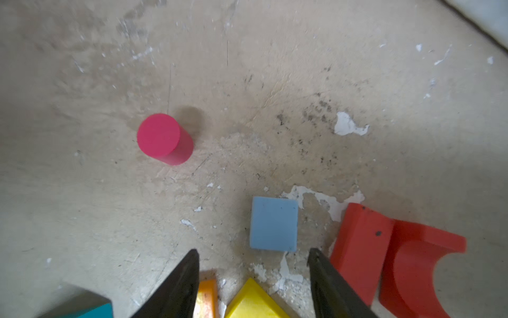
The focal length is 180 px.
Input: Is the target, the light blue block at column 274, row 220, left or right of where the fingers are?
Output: Right.
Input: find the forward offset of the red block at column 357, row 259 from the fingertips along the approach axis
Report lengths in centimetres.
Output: 2.1 centimetres.
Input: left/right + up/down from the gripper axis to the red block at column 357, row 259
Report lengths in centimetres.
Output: Right by 7.5 centimetres / down by 3.0 centimetres.
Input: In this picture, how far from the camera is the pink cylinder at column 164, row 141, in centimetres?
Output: 12.2 centimetres.
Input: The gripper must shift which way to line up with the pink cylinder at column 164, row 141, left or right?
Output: Left.
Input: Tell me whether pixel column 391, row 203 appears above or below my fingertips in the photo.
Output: Above.
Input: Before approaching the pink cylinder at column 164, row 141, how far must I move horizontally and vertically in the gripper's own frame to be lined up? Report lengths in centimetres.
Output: Left by 5.9 centimetres / up by 4.2 centimetres.
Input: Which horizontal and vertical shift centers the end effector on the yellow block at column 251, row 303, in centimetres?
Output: Left by 0.0 centimetres / down by 4.9 centimetres.
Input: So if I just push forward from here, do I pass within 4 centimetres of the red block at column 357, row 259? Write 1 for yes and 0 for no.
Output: 0
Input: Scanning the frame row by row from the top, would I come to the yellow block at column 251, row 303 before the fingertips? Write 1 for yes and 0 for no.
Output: 0.
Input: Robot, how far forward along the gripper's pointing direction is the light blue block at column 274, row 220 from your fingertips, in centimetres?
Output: 2.6 centimetres.
